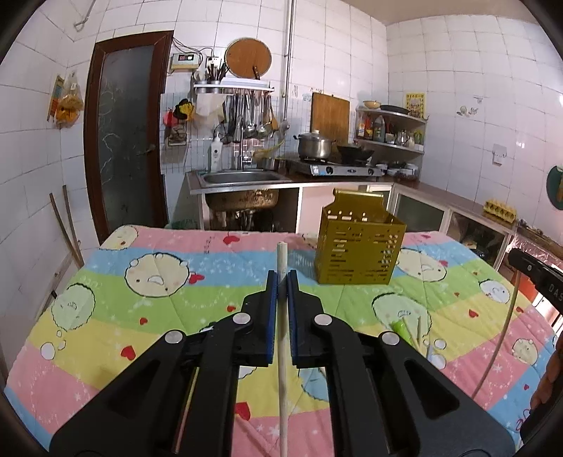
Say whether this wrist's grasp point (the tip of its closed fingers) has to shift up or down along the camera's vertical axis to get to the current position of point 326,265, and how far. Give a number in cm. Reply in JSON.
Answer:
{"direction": "down", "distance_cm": 4.0}

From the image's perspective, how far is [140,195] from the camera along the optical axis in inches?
54.31

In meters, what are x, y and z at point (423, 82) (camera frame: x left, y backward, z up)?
(-1.488, -1.546, 1.478)

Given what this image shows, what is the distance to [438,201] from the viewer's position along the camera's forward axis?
50.03 inches

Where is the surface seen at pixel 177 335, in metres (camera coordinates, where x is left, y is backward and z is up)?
(0.035, -0.060, -0.038)

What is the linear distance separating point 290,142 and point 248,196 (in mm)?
755

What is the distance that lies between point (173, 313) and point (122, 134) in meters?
1.514

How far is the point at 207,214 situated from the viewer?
3.996 feet

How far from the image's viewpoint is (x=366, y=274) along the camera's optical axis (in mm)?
390

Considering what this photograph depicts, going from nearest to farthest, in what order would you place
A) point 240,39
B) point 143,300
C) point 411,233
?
point 143,300
point 411,233
point 240,39

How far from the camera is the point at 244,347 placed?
0.212 feet

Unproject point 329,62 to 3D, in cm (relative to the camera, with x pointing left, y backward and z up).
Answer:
(-44.7, -158.9, 150.7)

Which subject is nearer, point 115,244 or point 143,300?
point 143,300

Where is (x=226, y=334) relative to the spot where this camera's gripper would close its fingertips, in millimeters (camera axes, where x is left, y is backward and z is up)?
(19, 65, -3)

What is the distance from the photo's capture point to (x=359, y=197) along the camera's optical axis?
41.1cm

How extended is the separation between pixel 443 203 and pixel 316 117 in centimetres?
125.5

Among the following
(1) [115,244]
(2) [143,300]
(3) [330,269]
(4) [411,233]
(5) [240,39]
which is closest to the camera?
(2) [143,300]

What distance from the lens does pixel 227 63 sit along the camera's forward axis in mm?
1248

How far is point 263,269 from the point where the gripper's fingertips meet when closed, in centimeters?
30.0

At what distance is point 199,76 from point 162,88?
0.932 ft

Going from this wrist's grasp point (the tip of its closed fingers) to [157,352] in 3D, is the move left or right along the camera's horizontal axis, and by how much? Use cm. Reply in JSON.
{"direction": "left", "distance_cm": 3.8}

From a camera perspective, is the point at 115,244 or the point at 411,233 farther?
the point at 411,233

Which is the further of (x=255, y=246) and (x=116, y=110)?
(x=116, y=110)

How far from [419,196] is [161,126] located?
1972 mm

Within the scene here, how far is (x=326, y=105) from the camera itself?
1.729 metres

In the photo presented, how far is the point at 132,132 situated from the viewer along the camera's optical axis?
1.180 m

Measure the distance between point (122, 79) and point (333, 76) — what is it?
1.798 m
